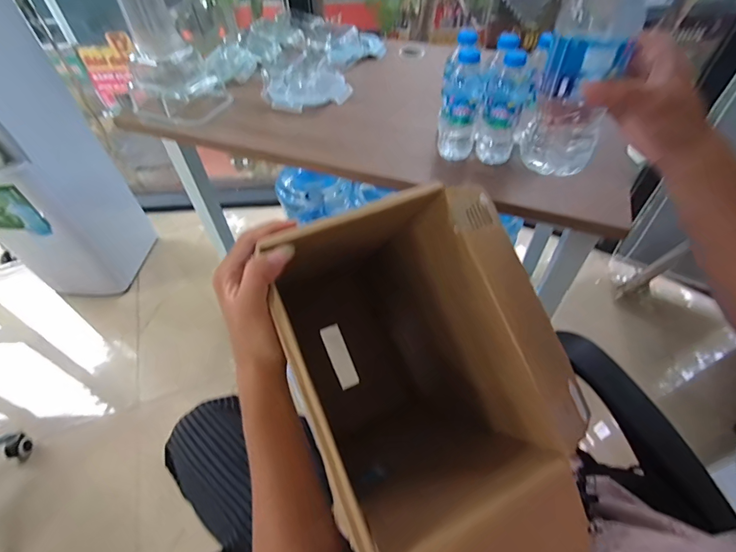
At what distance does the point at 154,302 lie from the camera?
1.395 m

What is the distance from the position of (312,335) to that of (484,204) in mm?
380

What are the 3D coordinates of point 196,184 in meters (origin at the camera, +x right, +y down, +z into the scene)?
(-0.453, -0.240, 1.003)

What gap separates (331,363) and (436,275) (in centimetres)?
29.7

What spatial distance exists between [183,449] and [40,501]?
908 millimetres

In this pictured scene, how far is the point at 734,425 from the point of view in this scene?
0.990 metres

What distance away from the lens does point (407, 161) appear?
691 millimetres

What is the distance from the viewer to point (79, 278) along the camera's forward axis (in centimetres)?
131.9

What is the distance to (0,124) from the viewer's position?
3.106 feet

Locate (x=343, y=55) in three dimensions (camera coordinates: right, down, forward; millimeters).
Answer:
(-59, -532, 919)

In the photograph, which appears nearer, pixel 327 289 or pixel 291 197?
pixel 327 289

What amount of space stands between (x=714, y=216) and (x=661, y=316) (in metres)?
1.128

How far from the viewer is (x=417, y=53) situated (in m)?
0.959

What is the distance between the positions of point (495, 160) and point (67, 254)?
4.332 feet

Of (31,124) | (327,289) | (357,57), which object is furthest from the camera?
(31,124)

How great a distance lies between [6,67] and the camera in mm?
978

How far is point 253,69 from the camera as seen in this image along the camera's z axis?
892 millimetres

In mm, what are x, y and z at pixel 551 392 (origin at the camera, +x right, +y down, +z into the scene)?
(155, 99, 323)

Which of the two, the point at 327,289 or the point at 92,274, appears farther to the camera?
the point at 92,274

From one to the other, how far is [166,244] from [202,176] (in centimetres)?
66.8

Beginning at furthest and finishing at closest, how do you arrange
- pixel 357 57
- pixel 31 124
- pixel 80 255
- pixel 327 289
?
pixel 80 255
pixel 31 124
pixel 357 57
pixel 327 289

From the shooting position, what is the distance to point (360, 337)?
663 mm

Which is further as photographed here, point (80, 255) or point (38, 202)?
point (80, 255)
